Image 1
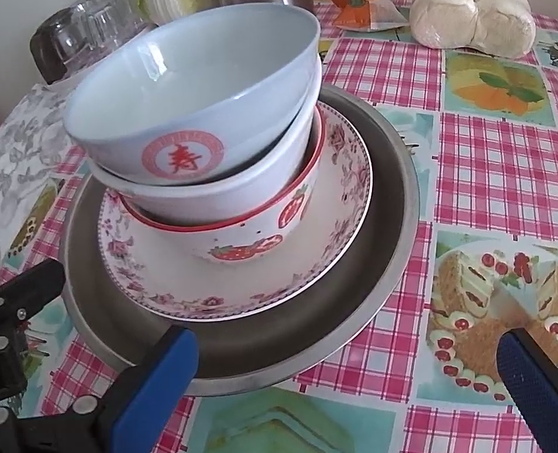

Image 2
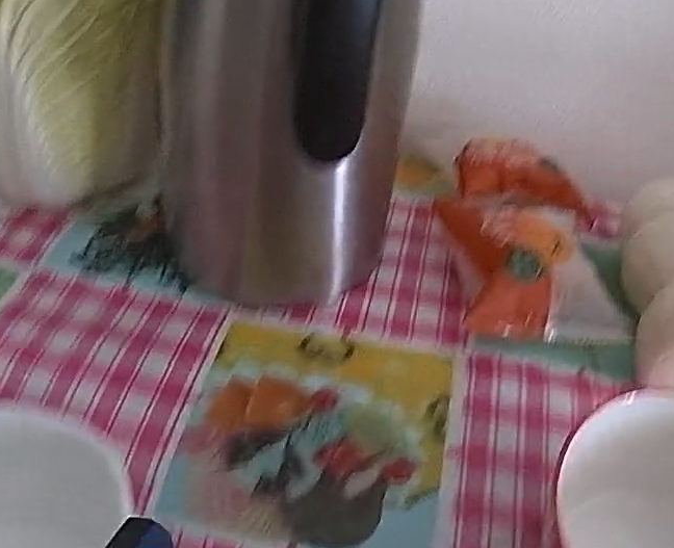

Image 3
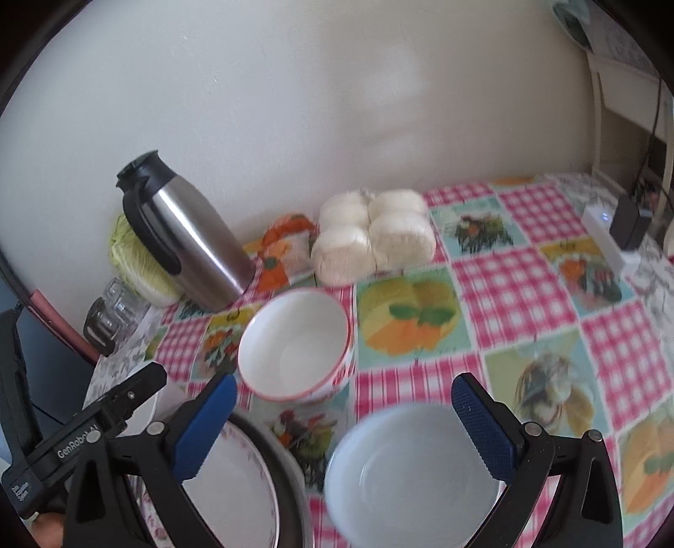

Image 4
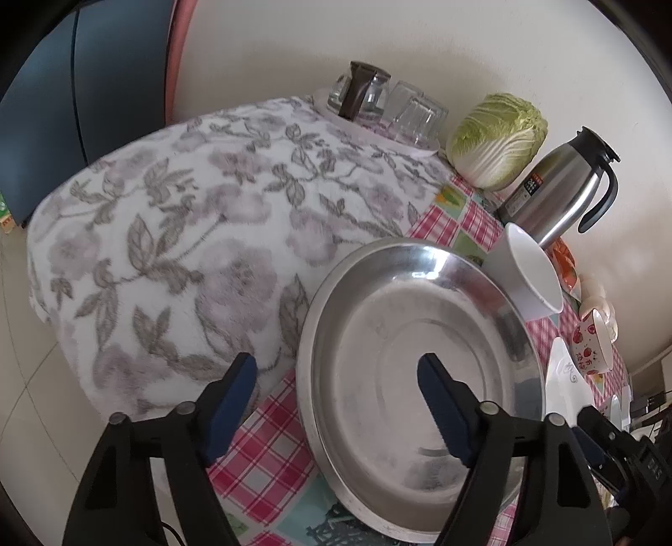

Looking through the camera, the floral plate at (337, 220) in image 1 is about 8 inches away.
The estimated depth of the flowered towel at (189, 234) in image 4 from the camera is 7 inches.
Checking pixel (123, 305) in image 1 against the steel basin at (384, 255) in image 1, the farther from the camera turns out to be pixel (123, 305) in image 1.
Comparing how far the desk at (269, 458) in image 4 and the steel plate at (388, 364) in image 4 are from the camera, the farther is the steel plate.
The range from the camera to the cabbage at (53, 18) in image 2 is 11 inches.
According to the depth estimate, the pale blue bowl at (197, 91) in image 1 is 7 inches from the camera.
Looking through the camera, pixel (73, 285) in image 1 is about 8 inches away.
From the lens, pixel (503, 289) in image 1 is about 8 inches away.
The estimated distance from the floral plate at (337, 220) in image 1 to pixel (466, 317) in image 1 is 4 inches.
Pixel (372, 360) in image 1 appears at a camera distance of 8 inches.
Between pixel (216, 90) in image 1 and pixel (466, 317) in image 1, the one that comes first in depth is pixel (216, 90) in image 1.
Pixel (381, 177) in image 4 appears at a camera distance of 12 inches.
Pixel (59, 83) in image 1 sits 20 inches from the camera.
